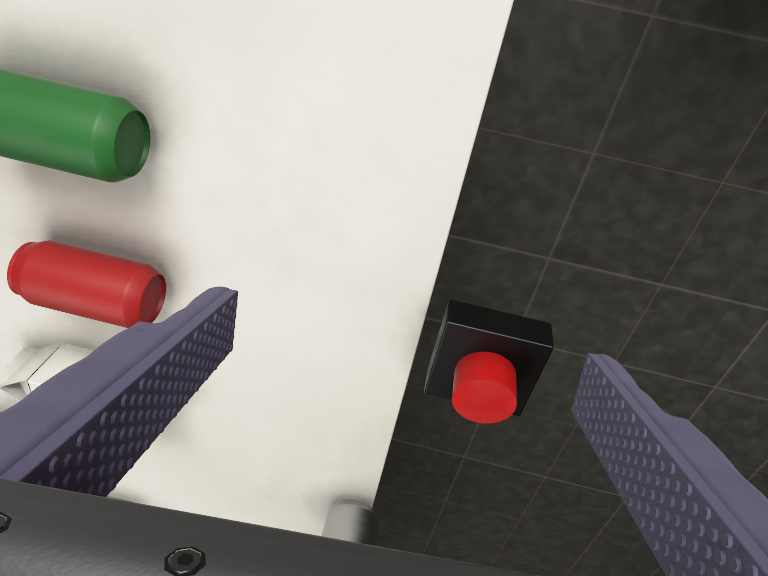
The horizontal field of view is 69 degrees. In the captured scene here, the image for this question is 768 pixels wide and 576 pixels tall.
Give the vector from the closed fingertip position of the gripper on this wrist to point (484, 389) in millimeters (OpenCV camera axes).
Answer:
(72, 58, 237)

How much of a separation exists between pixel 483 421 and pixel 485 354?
0.06 meters

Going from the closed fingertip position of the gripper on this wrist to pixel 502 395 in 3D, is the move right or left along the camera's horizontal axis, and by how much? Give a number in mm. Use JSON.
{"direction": "right", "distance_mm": 86}

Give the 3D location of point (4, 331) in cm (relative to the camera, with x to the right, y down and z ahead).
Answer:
(-41.6, 4.8, 61.0)

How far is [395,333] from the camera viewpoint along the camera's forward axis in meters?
0.51

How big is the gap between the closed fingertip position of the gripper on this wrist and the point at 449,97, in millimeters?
231

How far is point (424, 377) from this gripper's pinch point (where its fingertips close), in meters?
1.64

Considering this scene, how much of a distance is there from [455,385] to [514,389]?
47 mm

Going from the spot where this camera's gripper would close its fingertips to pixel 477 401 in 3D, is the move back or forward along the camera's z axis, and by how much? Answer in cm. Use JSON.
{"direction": "forward", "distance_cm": 24.6}

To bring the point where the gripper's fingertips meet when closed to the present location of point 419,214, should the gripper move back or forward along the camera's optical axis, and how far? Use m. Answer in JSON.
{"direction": "forward", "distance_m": 0.228}

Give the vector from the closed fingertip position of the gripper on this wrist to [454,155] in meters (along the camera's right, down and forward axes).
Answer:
(0.042, -0.119, 0.194)

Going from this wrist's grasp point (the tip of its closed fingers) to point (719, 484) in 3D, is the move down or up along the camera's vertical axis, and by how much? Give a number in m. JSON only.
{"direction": "down", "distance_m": 0.021}

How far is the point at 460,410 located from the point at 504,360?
5.5cm

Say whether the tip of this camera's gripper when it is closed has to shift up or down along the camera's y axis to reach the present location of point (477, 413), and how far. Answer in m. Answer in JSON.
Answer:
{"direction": "down", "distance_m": 0.081}

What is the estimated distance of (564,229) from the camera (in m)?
1.42

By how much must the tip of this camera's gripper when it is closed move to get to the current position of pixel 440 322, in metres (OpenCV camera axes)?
(0.161, 0.080, 1.462)

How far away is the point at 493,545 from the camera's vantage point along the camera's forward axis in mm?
2346

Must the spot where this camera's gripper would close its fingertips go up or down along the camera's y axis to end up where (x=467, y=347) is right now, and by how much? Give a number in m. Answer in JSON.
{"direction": "down", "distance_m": 0.026}

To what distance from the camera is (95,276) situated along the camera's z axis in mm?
472

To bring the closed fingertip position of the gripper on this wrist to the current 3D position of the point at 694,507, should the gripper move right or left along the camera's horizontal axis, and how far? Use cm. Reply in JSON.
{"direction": "right", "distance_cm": 6.0}
